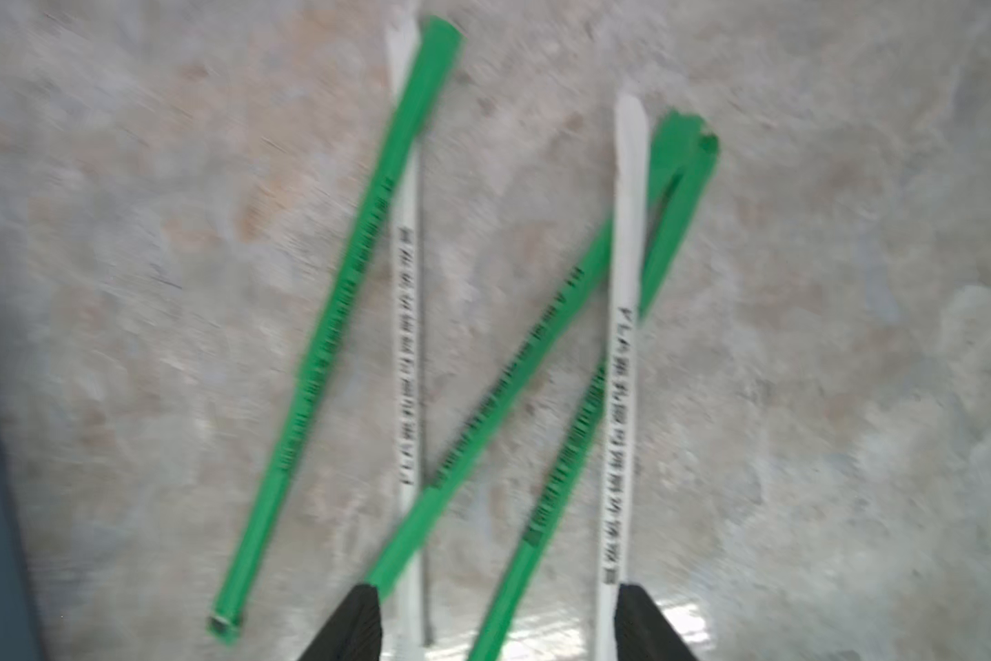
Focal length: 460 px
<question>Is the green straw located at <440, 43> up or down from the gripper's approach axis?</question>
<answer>It's up in the gripper's frame.</answer>
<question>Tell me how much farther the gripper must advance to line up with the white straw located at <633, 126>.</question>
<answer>Approx. 12.7 cm.</answer>
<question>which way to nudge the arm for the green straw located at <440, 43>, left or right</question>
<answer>It's left for the green straw located at <440, 43>.</answer>
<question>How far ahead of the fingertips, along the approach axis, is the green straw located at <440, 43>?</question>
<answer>I'd say 14.1 cm.</answer>
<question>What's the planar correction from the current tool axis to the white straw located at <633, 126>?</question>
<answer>Move the gripper 4.6 cm right and 7.9 cm up.</answer>
